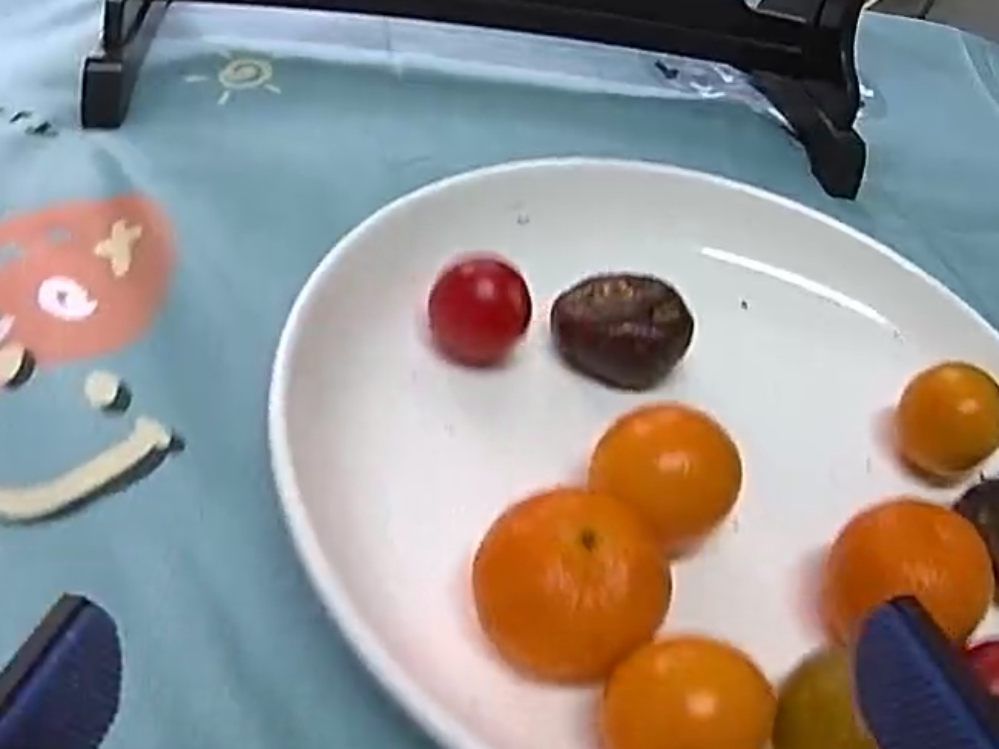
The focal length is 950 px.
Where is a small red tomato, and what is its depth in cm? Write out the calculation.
Location: (479, 309)
Opposite edges: (479, 257), (479, 366)
Size in the image = 366 - 257 = 109 px
Actual size ≈ 3.2 cm
Depth = focal length · actual size / size in the image = 950 · 3.2 / 109 = 27.9 cm
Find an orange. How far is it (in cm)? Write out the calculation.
Location: (573, 579)
Opposite edges: (494, 643), (642, 522)
Size in the image = √((642 - 494)² + (643 - 522)²) = 191 px
Actual size ≈ 4.2 cm
Depth = focal length · actual size / size in the image = 950 · 4.2 / 191 = 20.9 cm
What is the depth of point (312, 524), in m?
0.199
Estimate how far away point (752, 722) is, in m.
0.179
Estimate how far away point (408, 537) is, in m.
0.234
